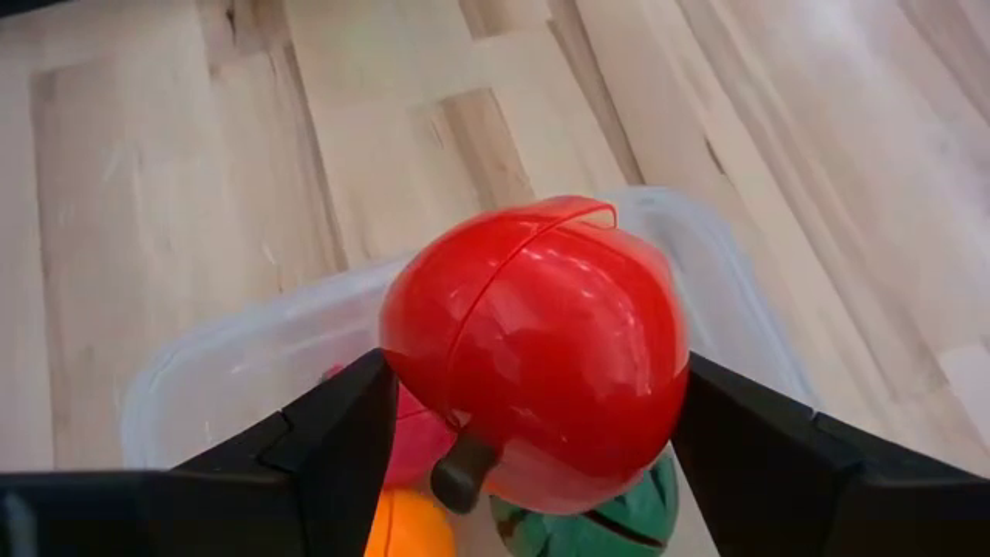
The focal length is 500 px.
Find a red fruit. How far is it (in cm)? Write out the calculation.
Location: (532, 348)
Opposite edges: (475, 217), (625, 486)
Apparent size = √((625 − 475)² + (486 − 217)²) = 308 px
True size ≈ 5.2 cm
Depth = focal length × true size ÷ apparent size = 500 × 5.2 ÷ 308 = 8.4 cm
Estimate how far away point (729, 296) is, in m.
0.145
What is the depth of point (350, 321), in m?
0.154
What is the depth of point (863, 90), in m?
0.257
